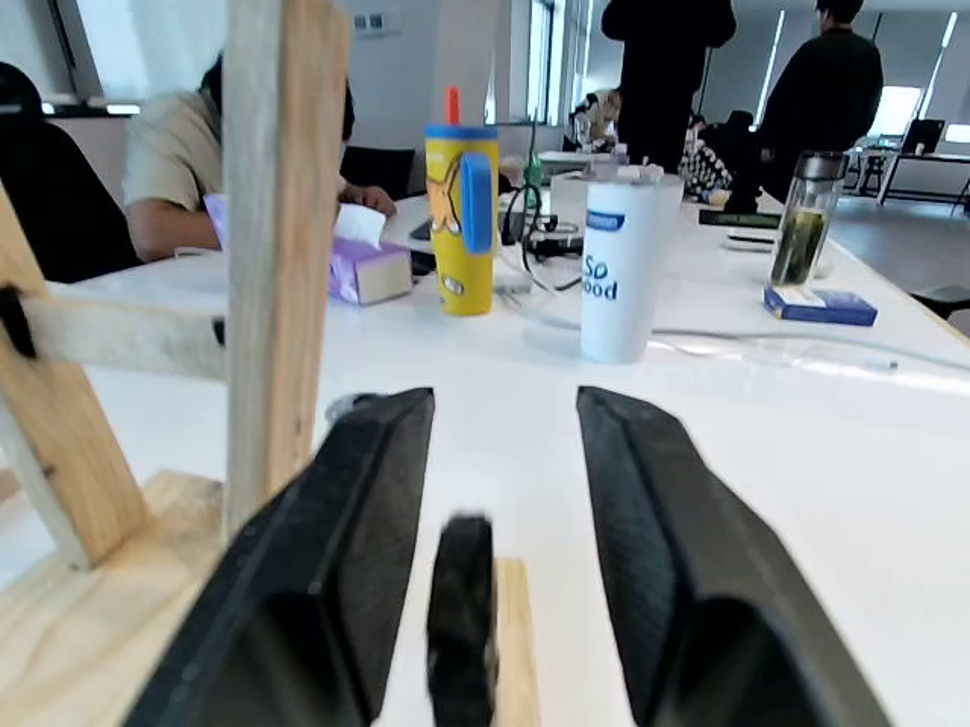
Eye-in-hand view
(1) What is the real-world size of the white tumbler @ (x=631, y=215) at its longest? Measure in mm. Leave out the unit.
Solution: 168
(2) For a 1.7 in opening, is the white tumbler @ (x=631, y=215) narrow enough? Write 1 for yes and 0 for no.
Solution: 0
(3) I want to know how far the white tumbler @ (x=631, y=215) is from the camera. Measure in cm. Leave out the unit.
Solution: 39.9
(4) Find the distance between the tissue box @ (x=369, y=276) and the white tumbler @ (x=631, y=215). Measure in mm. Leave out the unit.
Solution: 347
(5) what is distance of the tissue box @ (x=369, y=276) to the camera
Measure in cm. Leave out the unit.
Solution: 60.2
